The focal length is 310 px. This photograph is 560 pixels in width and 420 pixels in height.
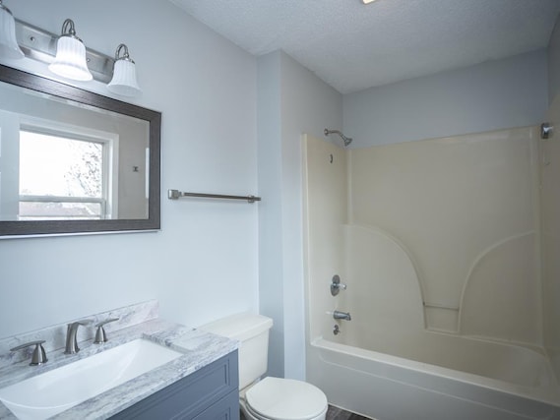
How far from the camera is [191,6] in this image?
66.6 inches

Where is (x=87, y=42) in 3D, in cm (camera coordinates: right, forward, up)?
(-81, 133, 71)

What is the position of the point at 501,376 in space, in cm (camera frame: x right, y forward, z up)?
(152, 205, -114)

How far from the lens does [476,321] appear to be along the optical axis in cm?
226

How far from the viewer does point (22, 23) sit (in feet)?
3.73

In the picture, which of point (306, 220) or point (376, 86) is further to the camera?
point (376, 86)

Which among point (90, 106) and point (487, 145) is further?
point (487, 145)

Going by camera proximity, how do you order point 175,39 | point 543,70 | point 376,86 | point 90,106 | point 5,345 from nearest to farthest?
point 5,345 < point 90,106 < point 175,39 < point 543,70 < point 376,86

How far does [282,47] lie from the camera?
2.10m

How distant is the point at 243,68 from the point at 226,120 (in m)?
0.44

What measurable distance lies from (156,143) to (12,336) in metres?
0.95

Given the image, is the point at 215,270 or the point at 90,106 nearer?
the point at 90,106

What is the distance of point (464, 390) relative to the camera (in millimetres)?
1627

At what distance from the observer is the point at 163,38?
1.62m

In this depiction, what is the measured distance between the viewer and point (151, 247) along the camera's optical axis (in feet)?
5.04

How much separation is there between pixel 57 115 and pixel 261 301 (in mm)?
1552

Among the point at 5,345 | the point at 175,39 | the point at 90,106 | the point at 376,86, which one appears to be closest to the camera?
the point at 5,345

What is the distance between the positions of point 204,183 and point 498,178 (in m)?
2.13

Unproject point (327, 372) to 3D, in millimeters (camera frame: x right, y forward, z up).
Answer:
(333, 2144, -1141)

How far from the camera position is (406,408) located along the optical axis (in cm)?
181

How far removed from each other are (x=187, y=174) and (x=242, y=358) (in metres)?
1.07

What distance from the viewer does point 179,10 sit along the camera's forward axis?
5.61 feet

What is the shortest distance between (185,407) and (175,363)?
15 cm
